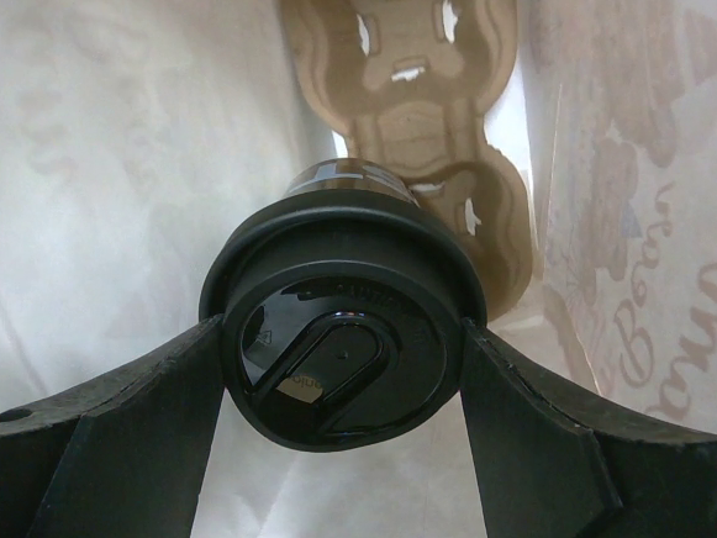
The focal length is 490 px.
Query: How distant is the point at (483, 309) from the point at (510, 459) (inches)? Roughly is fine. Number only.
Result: 2
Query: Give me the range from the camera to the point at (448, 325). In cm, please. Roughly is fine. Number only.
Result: 13
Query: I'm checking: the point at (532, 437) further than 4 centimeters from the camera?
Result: yes
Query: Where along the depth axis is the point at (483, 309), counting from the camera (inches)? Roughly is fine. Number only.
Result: 6
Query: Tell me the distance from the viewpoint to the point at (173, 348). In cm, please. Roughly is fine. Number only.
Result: 12
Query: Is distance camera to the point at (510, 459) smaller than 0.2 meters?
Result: yes
